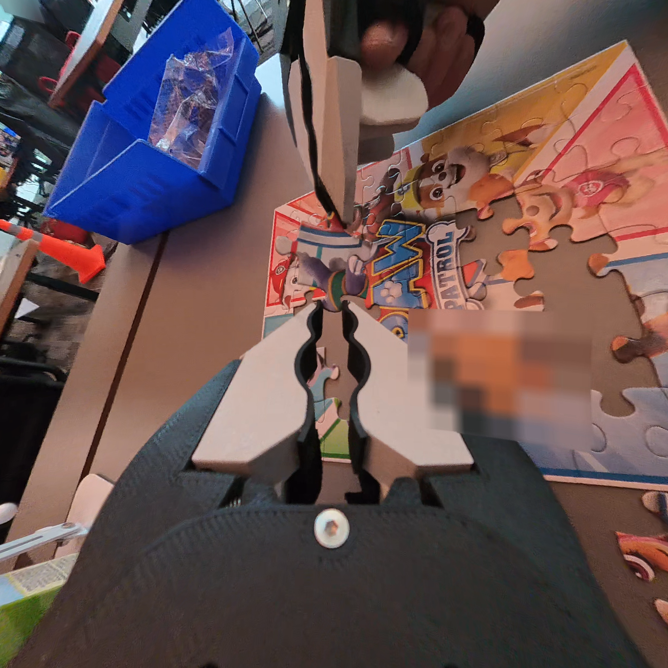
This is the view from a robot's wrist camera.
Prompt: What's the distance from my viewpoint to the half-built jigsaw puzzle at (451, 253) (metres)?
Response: 0.18 metres

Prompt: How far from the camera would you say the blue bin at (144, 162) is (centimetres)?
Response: 27 centimetres

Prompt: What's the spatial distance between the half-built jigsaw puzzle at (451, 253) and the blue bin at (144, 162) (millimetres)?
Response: 297 millimetres

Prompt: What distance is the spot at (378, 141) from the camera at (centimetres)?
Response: 17 centimetres

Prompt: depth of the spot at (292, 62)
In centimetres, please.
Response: 16 centimetres

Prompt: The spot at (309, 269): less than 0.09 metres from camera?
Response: No

